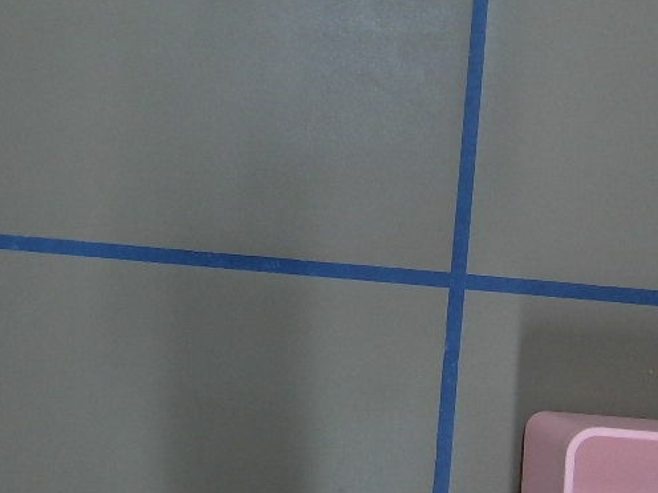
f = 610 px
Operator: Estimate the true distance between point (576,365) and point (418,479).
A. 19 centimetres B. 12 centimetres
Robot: B
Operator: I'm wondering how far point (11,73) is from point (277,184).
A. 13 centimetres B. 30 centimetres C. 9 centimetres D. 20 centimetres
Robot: D
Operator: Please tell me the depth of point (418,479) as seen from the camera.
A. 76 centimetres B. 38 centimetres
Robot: B
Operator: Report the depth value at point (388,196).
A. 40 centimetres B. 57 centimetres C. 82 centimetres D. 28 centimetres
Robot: A
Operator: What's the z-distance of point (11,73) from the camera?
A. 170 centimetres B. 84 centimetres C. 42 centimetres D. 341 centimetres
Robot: C
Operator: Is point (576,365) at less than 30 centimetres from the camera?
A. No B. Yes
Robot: A
